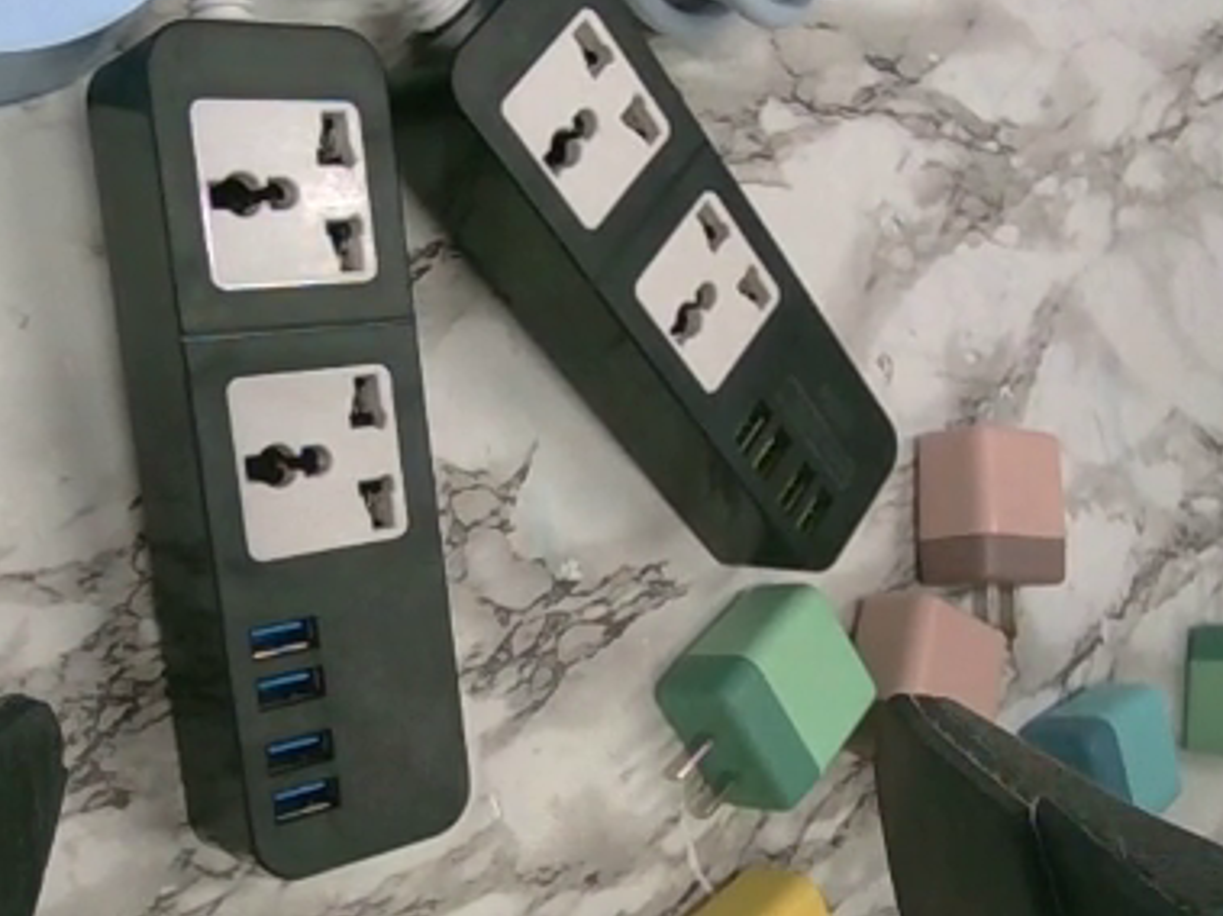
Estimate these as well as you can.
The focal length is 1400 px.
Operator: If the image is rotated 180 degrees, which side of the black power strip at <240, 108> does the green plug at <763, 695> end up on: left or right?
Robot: Left
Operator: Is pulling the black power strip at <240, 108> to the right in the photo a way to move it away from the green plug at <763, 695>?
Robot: No
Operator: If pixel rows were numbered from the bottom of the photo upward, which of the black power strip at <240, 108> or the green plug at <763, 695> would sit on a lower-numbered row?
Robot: The green plug
